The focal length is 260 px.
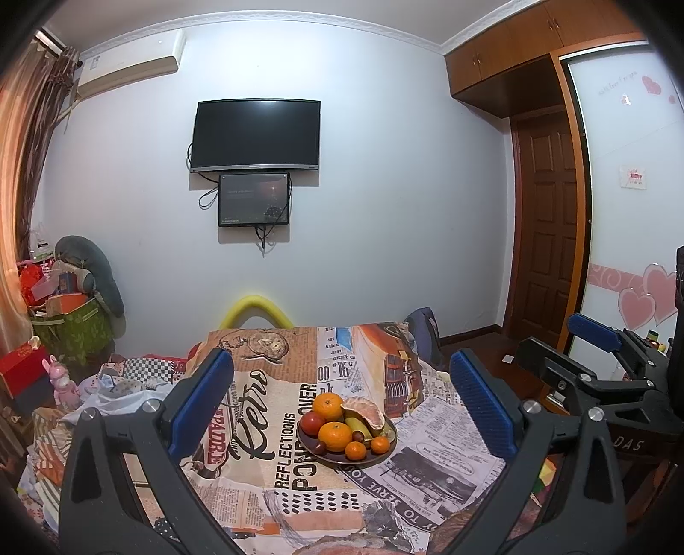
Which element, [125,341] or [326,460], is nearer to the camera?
[326,460]

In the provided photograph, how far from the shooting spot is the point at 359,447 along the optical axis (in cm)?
37.8

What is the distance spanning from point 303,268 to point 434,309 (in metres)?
1.052

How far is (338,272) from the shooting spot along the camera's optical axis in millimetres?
1614

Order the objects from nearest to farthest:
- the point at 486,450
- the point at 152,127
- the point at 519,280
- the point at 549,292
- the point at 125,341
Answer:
1. the point at 486,450
2. the point at 152,127
3. the point at 125,341
4. the point at 549,292
5. the point at 519,280

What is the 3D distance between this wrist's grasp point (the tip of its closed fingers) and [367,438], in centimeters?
38.4

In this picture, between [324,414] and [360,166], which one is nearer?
[324,414]

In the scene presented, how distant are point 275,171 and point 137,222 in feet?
2.904

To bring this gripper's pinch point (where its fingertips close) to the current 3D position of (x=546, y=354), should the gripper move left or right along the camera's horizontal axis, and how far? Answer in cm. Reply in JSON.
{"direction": "right", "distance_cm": 10.1}

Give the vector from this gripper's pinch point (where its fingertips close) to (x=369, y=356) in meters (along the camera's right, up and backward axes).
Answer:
(0.077, -0.200, -0.603)

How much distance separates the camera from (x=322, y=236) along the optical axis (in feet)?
5.060

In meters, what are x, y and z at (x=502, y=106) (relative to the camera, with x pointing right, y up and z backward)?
(1.338, 1.419, -1.558)

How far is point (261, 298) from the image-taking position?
1.477 metres

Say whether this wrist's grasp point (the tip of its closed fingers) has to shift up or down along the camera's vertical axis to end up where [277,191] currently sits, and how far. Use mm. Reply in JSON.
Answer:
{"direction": "up", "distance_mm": 483}

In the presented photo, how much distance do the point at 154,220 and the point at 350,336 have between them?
1.273m

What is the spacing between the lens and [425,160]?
65.11 inches

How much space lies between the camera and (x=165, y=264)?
127.4 cm

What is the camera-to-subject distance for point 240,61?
1150 millimetres

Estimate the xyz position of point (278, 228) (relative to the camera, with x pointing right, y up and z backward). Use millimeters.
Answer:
(-362, 266, -1455)

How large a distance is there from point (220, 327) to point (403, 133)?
1712 mm

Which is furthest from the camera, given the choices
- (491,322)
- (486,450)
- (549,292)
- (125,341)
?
(491,322)

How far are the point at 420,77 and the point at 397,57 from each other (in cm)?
24.2

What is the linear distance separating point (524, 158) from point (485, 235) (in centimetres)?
81.4

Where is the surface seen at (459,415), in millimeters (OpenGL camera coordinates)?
(263, -316, -488)

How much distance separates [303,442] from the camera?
0.403m

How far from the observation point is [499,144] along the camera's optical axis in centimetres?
185.1

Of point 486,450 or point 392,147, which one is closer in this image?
point 486,450
